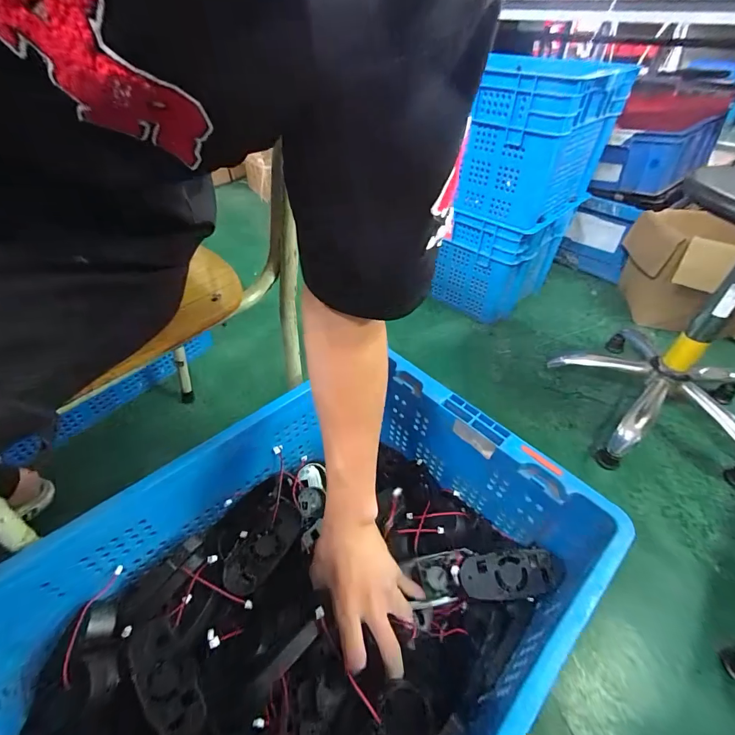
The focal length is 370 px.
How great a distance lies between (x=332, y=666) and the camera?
1.202 ft

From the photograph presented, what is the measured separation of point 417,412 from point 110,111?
447mm

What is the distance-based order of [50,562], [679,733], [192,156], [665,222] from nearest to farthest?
[192,156], [50,562], [679,733], [665,222]

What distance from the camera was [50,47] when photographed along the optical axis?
0.14 meters

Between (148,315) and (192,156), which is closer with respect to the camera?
(192,156)

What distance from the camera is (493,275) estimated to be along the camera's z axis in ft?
3.39

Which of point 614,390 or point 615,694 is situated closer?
point 615,694

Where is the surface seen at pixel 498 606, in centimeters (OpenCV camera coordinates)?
(15.3, 27.7, 42.5)

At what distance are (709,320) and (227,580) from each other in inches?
36.56

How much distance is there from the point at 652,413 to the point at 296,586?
75.1cm

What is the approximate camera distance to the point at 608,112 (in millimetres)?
878

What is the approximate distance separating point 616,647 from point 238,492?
59.3cm

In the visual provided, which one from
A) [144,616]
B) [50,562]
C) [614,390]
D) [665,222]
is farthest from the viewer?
[665,222]

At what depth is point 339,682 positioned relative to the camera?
0.36 meters

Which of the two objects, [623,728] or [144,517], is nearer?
[144,517]

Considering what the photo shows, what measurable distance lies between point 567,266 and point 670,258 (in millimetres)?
336

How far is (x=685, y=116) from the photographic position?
1.30 metres

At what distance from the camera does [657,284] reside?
1071mm

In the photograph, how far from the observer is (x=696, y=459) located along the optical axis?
776 millimetres

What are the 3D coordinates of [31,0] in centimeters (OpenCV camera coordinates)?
(-12.0, -13.2, 13.2)

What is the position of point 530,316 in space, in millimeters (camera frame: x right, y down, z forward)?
(509, -158, 1136)

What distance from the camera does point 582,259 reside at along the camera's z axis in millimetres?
1293

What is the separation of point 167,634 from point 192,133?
19.07 inches
